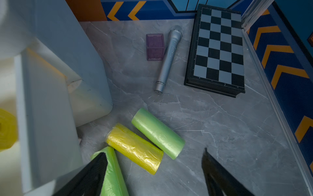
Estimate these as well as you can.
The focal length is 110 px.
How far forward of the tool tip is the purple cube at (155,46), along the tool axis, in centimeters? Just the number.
29.1
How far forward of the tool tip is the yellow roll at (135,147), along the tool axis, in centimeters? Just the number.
10.6
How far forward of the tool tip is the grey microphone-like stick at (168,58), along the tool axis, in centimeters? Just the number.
29.0
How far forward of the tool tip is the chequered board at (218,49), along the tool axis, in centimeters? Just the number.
31.0
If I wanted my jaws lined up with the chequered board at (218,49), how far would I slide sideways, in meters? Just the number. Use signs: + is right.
+0.204
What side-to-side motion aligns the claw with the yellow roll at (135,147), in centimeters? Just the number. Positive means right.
-4.1
